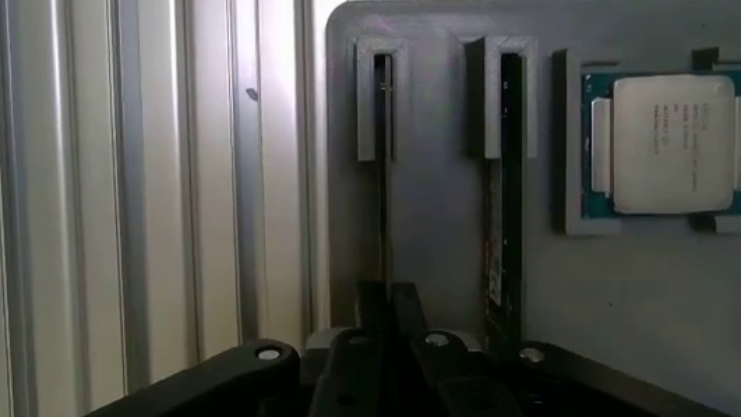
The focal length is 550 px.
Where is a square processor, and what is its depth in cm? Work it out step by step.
Pixel: (667, 138)
Edges: (667, 74), (669, 213)
Size in the image = √((669 - 667)² + (213 - 74)²) = 139 px
Physical size ≈ 4.2 cm
Depth = focal length · physical size / size in the image = 550 · 4.2 / 139 = 16.6 cm
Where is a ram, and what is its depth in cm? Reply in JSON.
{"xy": [503, 223], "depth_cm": 16.0}
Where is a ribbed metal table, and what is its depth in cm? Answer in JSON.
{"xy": [109, 138], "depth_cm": 18.8}
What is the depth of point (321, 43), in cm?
18.5
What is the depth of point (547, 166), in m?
0.175
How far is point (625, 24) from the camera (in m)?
0.175
